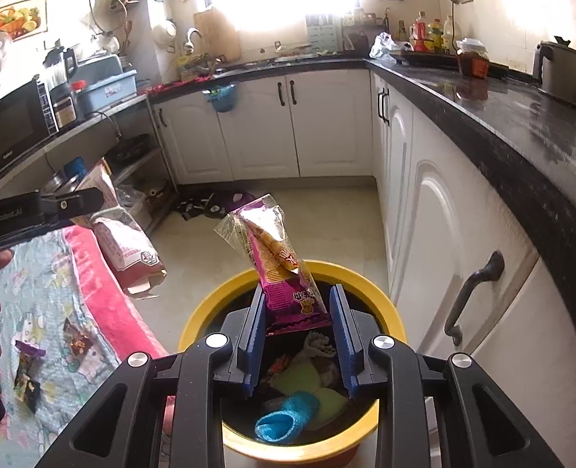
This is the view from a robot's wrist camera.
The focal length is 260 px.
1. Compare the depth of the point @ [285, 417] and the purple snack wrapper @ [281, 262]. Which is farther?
The point @ [285, 417].
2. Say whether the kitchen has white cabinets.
Yes, it does.
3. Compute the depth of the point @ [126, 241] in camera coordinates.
16.1 cm.
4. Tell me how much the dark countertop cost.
Can't tell from the photo.
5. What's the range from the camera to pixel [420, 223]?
42.2 cm.
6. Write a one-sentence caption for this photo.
A gripper holds a shiny wrapper above a round yellow-rimmed container in a kitchen.
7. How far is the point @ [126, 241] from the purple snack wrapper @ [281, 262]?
11.8 cm.
